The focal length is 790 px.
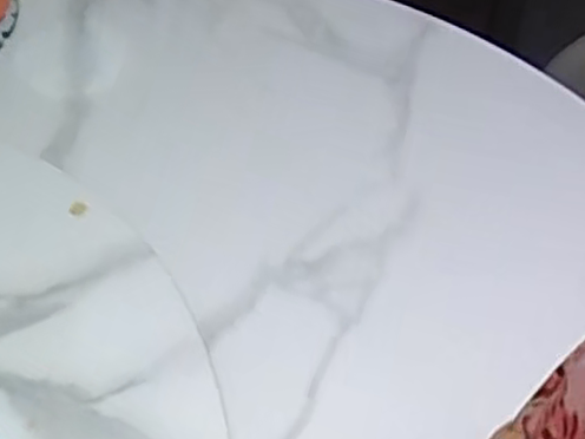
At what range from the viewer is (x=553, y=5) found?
1289mm

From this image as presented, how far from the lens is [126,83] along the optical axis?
2.458 feet

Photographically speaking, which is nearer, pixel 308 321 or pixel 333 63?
pixel 308 321

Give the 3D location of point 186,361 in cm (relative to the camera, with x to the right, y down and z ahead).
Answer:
(-6.8, 9.2, 51.5)

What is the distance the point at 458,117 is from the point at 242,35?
22.5cm

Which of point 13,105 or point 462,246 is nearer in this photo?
point 462,246

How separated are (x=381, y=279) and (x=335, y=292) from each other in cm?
3.8

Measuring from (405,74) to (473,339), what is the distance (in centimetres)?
27.3

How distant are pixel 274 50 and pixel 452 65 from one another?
0.17 metres

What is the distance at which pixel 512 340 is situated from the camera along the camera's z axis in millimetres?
586

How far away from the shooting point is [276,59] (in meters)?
0.76

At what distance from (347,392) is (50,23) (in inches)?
19.41

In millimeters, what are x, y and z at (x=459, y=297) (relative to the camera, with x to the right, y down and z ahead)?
(125, 59, 603)

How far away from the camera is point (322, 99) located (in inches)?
28.96

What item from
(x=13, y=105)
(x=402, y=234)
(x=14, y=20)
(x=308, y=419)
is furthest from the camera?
(x=14, y=20)

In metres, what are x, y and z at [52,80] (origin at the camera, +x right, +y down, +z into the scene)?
(-0.230, -0.133, 0.745)

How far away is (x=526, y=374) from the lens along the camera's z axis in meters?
0.58

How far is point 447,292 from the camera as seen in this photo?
604 millimetres

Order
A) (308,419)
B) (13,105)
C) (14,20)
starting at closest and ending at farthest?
(308,419) < (13,105) < (14,20)

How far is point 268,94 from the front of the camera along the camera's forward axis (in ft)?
2.42

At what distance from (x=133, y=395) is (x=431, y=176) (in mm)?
328

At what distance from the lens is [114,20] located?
2.624 feet

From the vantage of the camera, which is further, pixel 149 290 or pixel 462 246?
pixel 462 246
